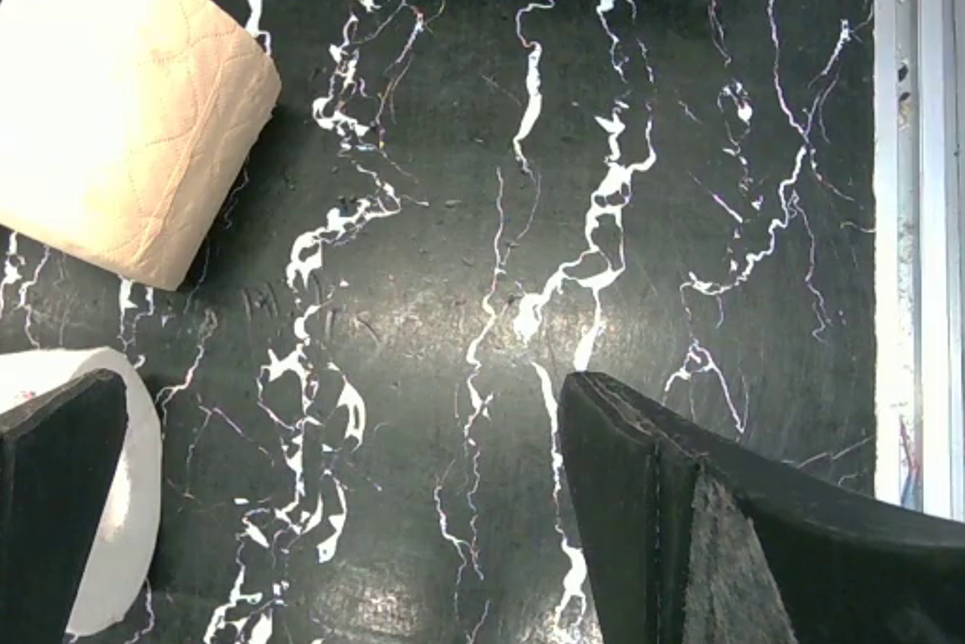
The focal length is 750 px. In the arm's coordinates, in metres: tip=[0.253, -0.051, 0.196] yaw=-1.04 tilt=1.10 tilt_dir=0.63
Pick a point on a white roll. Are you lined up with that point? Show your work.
White roll: at (131, 501)
Going straight down, the gripper lands at: (434, 424)
Offset right in the image ≈ -0.129 m
Offset up in the image ≈ -0.032 m
Image right, in the arm's axes = (cos(yaw), sin(yaw)) = (cos(-1.04), sin(-1.04)) = (0.506, -0.862)
Image up, in the arm's axes = (-sin(yaw), cos(yaw)) = (0.862, 0.506)
Move = offset right × image right + offset up × image up = -0.129 × (0.506, -0.862) + (-0.032) × (0.862, 0.506) = (-0.093, 0.095) m
Goal = tip + move = (0.253, -0.051) + (-0.093, 0.095) = (0.160, 0.044) m
Distance to move = √((-0.093)² + 0.095²) = 0.133 m
Lined up (within 0.02 m)? 0.133 ≥ 0.02, so no
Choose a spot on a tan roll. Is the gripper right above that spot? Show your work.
Tan roll: at (97, 104)
Going straight down, the gripper lands at: (434, 424)
Offset right in the image ≈ -0.111 m
Offset up in the image ≈ 0.113 m
Image right, in the arm's axes = (cos(yaw), sin(yaw)) = (cos(-1.04), sin(-1.04)) = (0.506, -0.862)
Image up, in the arm's axes = (-sin(yaw), cos(yaw)) = (0.862, 0.506)
Move = offset right × image right + offset up × image up = -0.111 × (0.506, -0.862) + 0.113 × (0.862, 0.506) = (0.041, 0.153) m
Goal = tip + move = (0.253, -0.051) + (0.041, 0.153) = (0.294, 0.102) m
Distance to move = √(0.041² + 0.153²) = 0.158 m
Lined up (within 0.02 m)? 0.158 ≥ 0.02, so no
